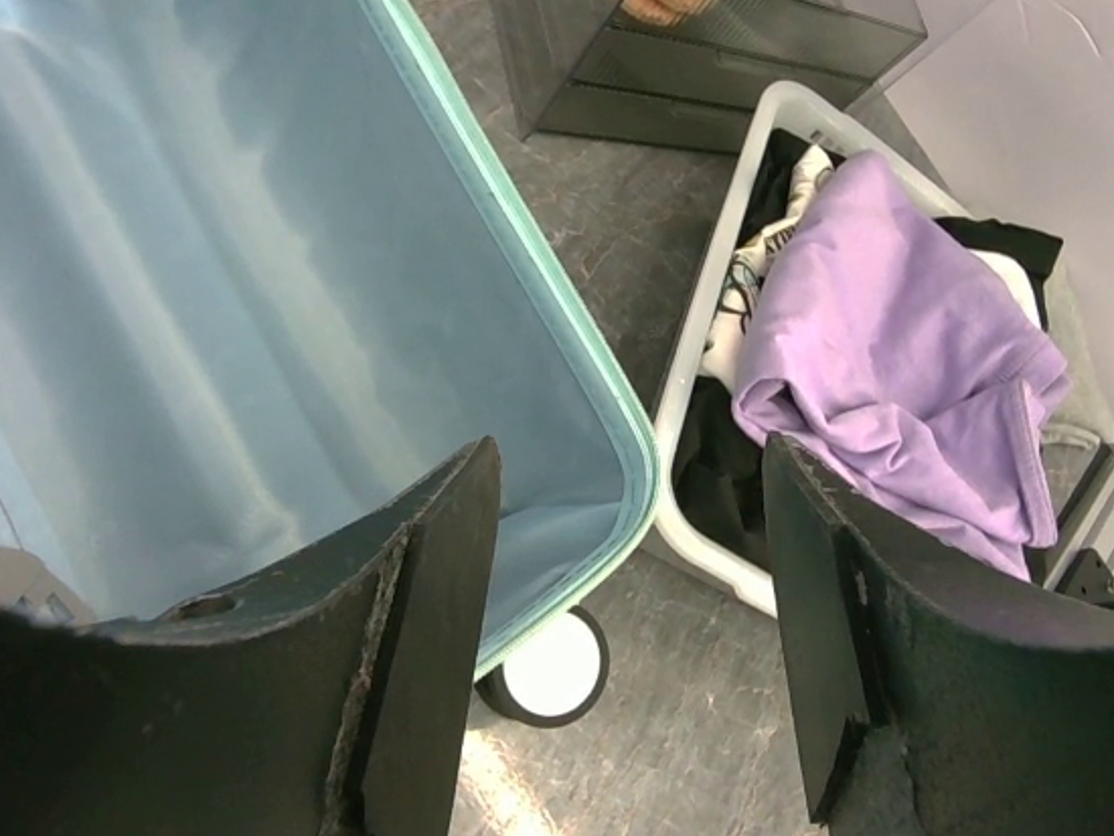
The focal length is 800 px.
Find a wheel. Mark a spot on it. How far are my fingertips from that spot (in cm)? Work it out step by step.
Where the fingertips would meet: at (630, 456), depth ≈ 14.9 cm
Wheel: at (549, 683), depth ≈ 34.9 cm
Forward = object depth − fingertip depth = 34.9 − 14.9 = 20.0 cm
Right of the fingertips ≈ -3.8 cm
Down from the fingertips ≈ 12.5 cm
Distance = √(forward² + right² + down²) = √(20.0² + (-3.8)² + 12.5²) = 23.9 cm
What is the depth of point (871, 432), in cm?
40.0
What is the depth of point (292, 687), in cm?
6.1
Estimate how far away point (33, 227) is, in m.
0.34
